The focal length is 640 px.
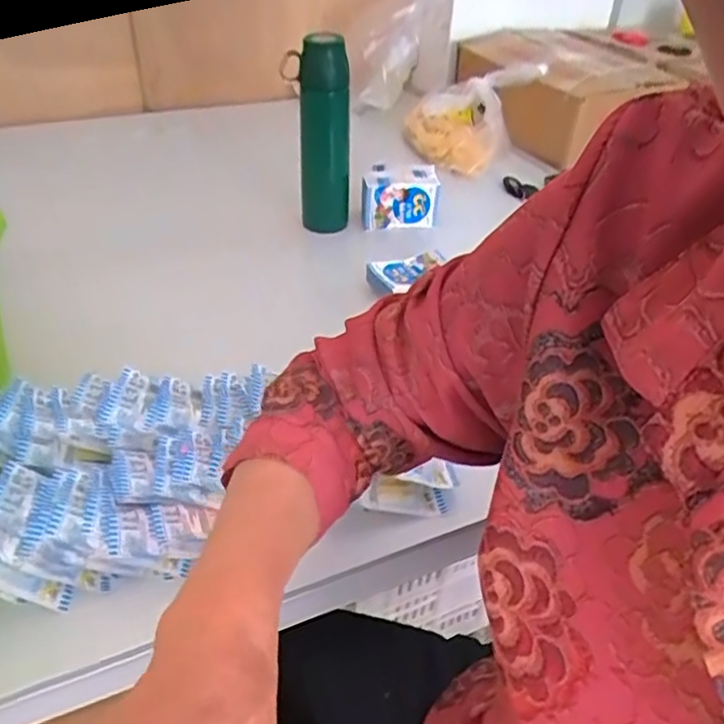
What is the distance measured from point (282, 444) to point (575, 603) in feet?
0.53

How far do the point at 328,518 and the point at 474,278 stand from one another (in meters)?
0.16

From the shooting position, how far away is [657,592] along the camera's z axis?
0.806 feet

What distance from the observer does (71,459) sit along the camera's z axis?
0.53 meters

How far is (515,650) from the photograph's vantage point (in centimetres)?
28.6

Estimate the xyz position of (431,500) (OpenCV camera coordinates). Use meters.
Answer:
(0.059, 0.117, 0.540)

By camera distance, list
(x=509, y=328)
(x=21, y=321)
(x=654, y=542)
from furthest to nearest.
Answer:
1. (x=21, y=321)
2. (x=509, y=328)
3. (x=654, y=542)

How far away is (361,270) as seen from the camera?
1.10 metres

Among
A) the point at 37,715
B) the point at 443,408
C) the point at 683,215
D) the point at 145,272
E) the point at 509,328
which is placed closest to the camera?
the point at 683,215

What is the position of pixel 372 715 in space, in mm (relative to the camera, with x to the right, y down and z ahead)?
(9, 301, 546)

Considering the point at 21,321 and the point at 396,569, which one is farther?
the point at 21,321

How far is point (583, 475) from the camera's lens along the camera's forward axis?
266mm

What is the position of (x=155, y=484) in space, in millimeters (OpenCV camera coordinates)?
(-157, 93, 487)

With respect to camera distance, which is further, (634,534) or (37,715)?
(37,715)

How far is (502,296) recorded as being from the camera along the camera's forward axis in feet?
0.97

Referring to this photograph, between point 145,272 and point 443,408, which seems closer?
point 443,408

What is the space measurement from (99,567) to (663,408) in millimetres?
403

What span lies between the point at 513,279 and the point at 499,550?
0.12 meters

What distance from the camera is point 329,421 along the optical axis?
37.3 cm

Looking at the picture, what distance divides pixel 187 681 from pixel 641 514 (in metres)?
0.18

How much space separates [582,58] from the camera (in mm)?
1236

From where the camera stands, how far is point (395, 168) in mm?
977

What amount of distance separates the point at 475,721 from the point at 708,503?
29.1 cm
